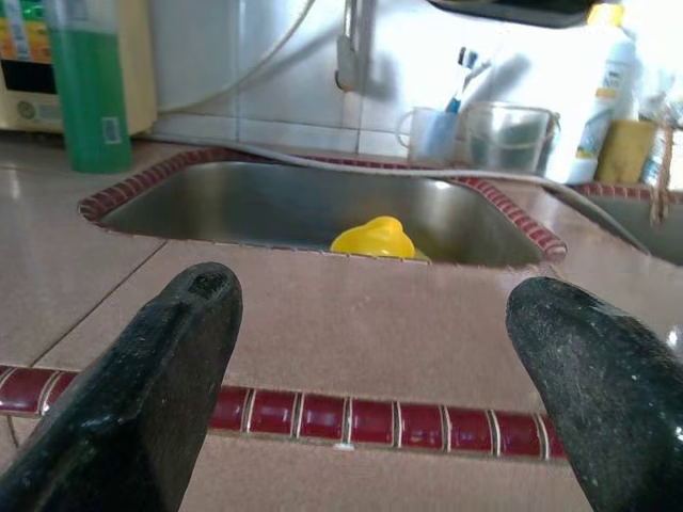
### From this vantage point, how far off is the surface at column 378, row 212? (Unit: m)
Roughly 0.628 m.

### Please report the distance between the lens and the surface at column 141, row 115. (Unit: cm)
Roughly 56.2 cm.

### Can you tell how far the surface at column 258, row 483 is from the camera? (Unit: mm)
Roughly 176 mm.

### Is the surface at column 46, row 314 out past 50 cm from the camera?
No.

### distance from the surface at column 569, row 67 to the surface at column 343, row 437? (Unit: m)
Roughly 0.612 m.

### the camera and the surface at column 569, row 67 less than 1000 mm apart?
Yes.

